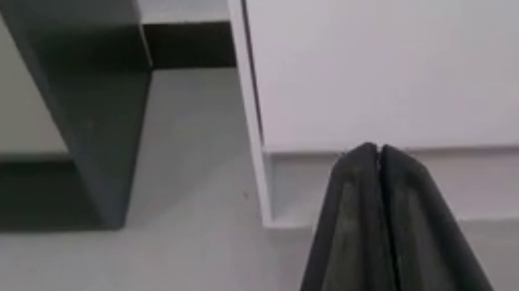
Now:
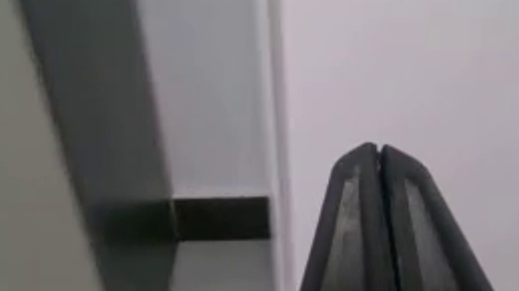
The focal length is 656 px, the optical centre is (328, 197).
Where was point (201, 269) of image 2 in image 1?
[177, 100]
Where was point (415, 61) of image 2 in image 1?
out of view
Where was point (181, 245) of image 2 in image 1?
[155, 74]
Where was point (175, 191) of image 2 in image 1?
[144, 16]
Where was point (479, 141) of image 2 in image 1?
out of view
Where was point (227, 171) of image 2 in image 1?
out of view
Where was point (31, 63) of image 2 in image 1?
out of view
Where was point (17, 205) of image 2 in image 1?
out of view
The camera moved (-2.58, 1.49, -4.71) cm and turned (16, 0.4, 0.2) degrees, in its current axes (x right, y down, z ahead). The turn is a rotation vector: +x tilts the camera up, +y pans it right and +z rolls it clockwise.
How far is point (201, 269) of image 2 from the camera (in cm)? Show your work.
In image 1: (177, 100)
Lens distortion: small
With the camera's turn undone = (177, 100) rotated by (-16, -0.4, -0.2) degrees = (172, 285)
Disparity in x = 172 − 201 = -29 px
Pixels from centre = 172 − 328 = -156 px
Depth = (focal length × move right − pixels from centre × move ahead) ÷ disparity = (656 × (-2.58) − (-156) × (-4.71)) ÷ (-29) = (-1692.48 − 734.76) ÷ (-29) = -2427.24 ÷ (-29) = 83.7 cm
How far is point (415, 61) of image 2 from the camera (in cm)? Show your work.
In image 1: out of view, so can't triangulate
Depth by eye ≈ 46.2 cm
